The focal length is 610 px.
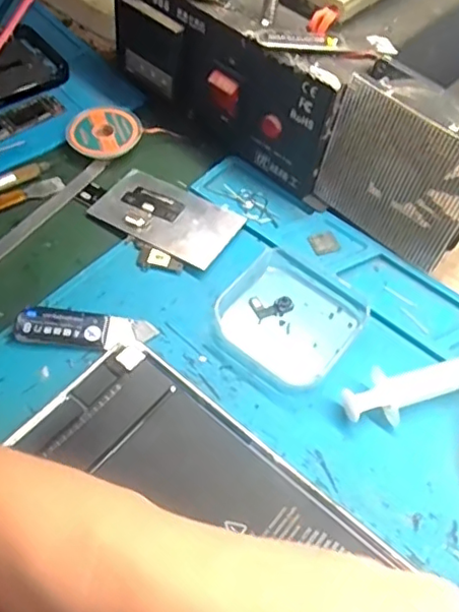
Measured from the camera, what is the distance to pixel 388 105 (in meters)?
0.288

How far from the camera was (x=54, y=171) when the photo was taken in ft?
1.176

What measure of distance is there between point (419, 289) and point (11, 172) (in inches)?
9.41

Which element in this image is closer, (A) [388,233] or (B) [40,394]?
(B) [40,394]

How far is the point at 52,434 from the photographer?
26.2 cm

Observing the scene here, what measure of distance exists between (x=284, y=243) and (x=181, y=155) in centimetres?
9.7

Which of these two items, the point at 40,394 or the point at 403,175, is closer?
the point at 40,394

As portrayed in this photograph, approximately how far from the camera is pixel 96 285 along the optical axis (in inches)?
12.37

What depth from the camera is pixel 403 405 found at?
0.938ft

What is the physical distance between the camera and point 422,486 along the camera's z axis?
0.273m

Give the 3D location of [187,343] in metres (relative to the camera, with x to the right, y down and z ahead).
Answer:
(-0.021, 0.018, 0.302)

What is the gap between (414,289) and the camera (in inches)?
13.14

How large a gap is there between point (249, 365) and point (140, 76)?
0.660 ft

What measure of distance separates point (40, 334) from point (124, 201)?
96 millimetres

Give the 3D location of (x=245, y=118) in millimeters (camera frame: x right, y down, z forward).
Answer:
(9, -107, 346)

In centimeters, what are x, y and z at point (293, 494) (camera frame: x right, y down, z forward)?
(2.6, 7.8, 26.2)

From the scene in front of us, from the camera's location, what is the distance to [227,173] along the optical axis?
0.364 meters

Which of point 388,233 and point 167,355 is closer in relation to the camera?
point 167,355

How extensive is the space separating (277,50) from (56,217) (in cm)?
14.9

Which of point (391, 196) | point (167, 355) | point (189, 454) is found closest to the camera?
point (189, 454)

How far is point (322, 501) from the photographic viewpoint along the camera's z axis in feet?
0.859

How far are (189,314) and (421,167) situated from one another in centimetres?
13.5

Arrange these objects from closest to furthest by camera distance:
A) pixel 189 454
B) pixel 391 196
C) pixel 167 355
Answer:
1. pixel 189 454
2. pixel 167 355
3. pixel 391 196
